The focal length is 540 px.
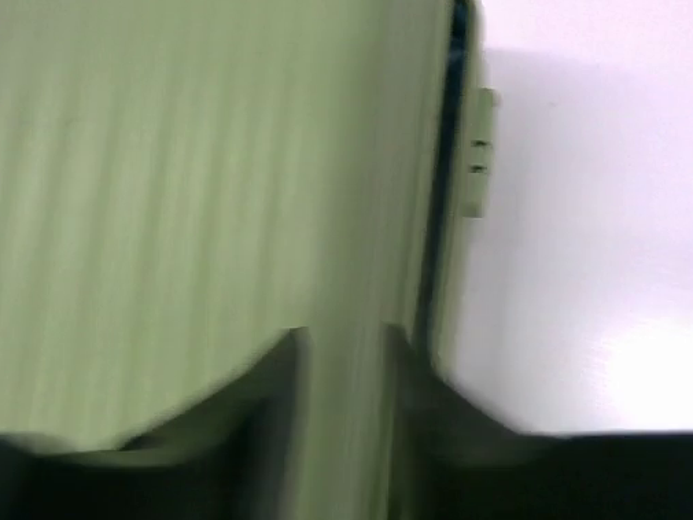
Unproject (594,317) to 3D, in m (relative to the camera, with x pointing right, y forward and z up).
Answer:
(0.165, 0.354, -0.038)

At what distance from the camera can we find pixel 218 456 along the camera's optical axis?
0.218ft

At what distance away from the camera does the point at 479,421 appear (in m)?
0.08

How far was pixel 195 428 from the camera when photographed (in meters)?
0.08

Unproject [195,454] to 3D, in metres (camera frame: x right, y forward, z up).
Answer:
(-0.018, 0.064, -0.023)

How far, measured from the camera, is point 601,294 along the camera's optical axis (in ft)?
1.17

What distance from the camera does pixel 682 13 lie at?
0.38 meters

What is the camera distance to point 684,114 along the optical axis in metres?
0.37

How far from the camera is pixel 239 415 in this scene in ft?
0.28

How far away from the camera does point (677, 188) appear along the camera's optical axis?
355 mm

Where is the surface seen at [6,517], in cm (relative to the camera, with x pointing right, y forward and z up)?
(-2.0, 3.2, -1.5)

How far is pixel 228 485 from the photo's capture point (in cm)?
6.5

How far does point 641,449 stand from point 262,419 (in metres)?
0.07
